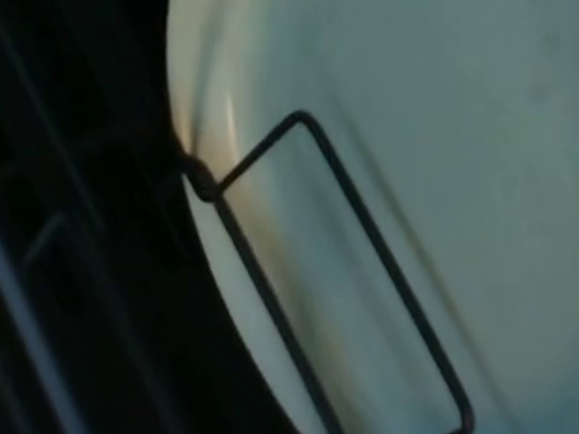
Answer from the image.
Determine the additional camera distance of the spot at pixel (x=111, y=12) over the spot at pixel (x=232, y=277).
60 mm
How far back from the lens is the spot at pixel (x=44, y=89)?
364 mm
need distance the spot at pixel (x=141, y=128) to the spot at pixel (x=61, y=77)
30 mm
Measure the straight-line distance from the spot at pixel (x=111, y=12) to the spot at pixel (x=44, y=89).
38 mm
If you measured straight from the spot at pixel (x=155, y=170) to the spot at pixel (x=228, y=344) with a ruler, what would you get?
61 mm
